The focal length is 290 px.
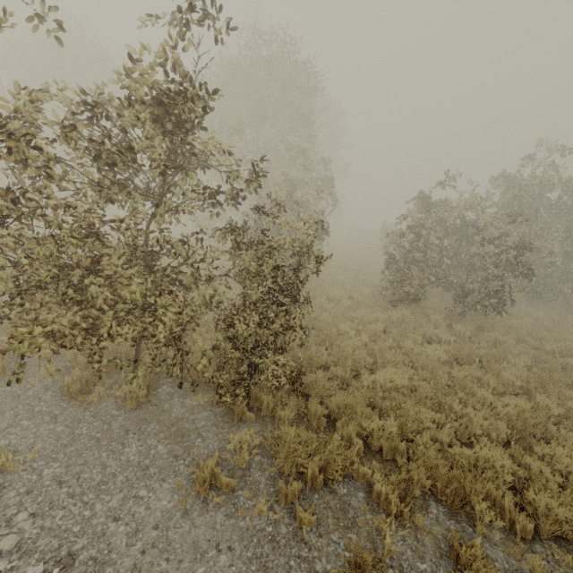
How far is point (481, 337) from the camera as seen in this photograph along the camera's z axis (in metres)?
9.82

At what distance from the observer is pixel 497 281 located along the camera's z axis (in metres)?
10.7

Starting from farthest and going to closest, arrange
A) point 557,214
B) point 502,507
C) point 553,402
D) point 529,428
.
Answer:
point 557,214
point 553,402
point 529,428
point 502,507

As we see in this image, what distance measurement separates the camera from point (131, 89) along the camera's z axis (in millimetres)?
3037

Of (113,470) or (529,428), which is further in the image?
(529,428)

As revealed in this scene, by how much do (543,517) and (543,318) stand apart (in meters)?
12.0

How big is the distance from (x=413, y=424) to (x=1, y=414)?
6966mm

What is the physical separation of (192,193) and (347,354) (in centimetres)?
529

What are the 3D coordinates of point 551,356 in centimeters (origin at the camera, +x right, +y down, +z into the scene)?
(828, 219, 894)

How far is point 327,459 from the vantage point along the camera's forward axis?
429 centimetres

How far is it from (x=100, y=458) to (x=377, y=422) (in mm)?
4358

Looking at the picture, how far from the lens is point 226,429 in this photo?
195 inches

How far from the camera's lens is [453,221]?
1198 cm

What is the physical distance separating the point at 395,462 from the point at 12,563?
5091 mm

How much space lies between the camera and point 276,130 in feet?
57.0

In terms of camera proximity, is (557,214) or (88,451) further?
(557,214)

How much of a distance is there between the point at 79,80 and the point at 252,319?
27.4 meters

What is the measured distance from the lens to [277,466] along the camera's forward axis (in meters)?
4.39

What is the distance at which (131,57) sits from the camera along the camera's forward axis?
2.94 meters

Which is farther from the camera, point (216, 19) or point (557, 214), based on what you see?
point (557, 214)

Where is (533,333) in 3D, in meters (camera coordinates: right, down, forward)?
(9.63, 1.84, 11.19)

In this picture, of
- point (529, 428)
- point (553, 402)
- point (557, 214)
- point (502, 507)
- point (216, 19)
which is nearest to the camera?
point (216, 19)

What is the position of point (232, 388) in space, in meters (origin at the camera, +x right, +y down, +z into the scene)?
(-0.93, 1.75, 4.94)
